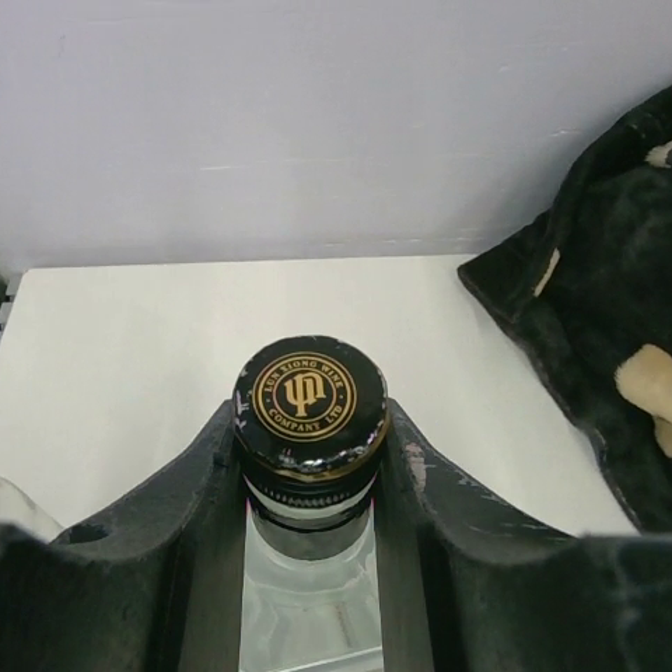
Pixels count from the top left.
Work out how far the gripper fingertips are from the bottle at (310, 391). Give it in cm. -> ~4.5cm.
